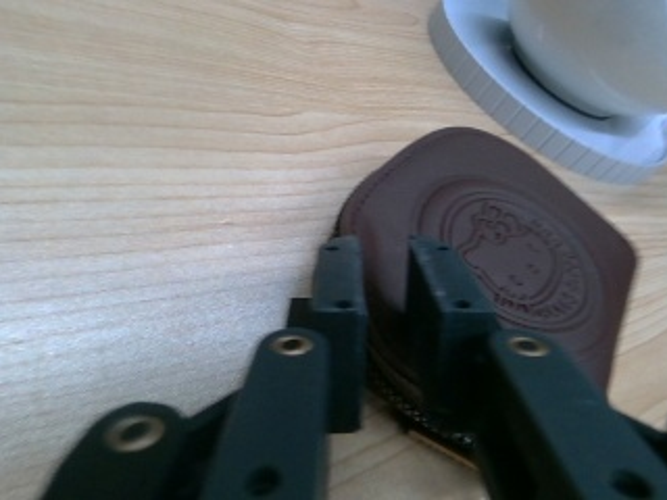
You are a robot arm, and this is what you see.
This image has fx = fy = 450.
Query: camera to the spot at (53, 180) distance pls
Measure in mm. Digits only.
Result: 118
Query: the depth at the spot at (259, 184), in mm? Digits only.
Result: 146
Query: Is the spot at (280, 38) in excess of 120 mm from the lens? Yes or no?
Result: Yes.
Query: What is the depth value of the spot at (73, 338), in mm? Digits only.
Result: 99
Query: Which is farther out, the spot at (144, 28) or the spot at (467, 405)?
Result: spot at (144, 28)
Query: The spot at (19, 315) closer than 60 mm to the lens? Yes or no?
Result: No.
